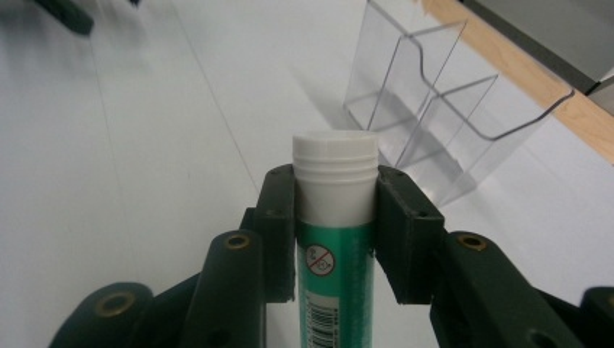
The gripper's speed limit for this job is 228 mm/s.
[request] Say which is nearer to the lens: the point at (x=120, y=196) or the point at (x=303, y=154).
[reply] the point at (x=303, y=154)
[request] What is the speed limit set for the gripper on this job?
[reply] 228 mm/s
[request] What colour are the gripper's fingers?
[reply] The gripper's fingers are black.
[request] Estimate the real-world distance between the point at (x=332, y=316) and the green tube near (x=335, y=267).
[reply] 1.6 centimeters
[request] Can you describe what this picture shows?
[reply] A black gripper is holding a green tube with a white cap above a white surface, with a clear plastic holder with compartments behind it.
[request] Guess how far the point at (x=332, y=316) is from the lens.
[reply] 9.3 centimeters
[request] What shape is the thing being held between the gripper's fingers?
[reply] A cylinder
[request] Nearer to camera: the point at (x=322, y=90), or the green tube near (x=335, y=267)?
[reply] the green tube near (x=335, y=267)
